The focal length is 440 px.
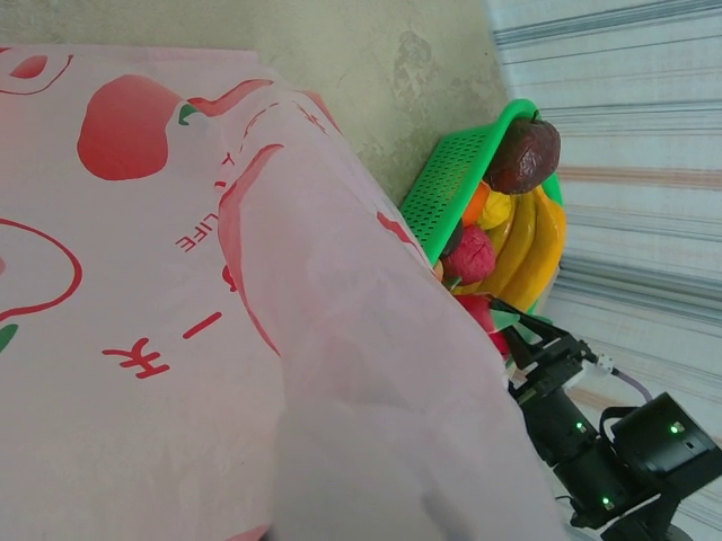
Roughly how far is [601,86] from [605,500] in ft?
1.67

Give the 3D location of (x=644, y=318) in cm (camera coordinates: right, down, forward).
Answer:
(56.7, 10.0, 85.7)

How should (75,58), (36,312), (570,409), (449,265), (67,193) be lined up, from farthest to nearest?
(449,265) → (570,409) → (75,58) → (67,193) → (36,312)

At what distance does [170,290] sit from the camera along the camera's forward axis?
198 mm

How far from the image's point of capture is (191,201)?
221 mm

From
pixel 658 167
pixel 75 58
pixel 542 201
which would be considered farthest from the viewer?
pixel 658 167

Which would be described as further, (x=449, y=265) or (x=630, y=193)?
(x=630, y=193)

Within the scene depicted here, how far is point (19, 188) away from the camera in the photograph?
7.93 inches

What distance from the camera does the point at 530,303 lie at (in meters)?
0.57

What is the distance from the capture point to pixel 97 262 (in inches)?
7.81

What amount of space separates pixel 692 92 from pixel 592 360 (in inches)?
14.30

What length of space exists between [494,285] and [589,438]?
22.8cm

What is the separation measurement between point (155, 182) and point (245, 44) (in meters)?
0.16

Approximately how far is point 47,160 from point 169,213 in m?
0.06

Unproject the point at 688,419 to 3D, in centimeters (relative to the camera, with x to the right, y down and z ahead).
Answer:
(27.7, 12.7, 36.3)

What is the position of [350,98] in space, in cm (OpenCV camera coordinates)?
(-0.6, -15.8, 41.0)

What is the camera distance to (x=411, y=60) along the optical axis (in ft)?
1.51

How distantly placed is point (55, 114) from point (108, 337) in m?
0.13

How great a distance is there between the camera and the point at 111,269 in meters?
0.20

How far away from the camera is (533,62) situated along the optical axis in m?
0.61

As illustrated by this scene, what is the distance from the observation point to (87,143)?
223mm

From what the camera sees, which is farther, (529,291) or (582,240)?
(582,240)

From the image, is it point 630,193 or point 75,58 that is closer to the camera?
point 75,58
